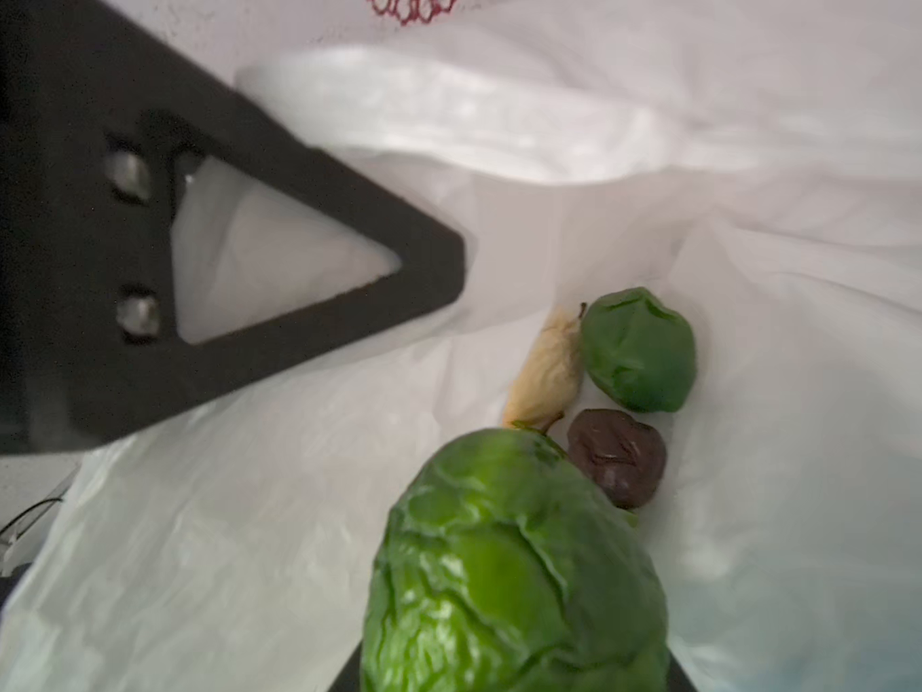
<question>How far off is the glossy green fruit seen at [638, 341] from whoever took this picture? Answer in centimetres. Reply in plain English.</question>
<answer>The camera is separated from the glossy green fruit seen at [638, 341] by 26.6cm.</answer>
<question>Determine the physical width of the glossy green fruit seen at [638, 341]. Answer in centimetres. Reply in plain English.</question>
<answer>A grasp on the glossy green fruit seen at [638, 341] requires a jaw opening of about 6.7cm.</answer>
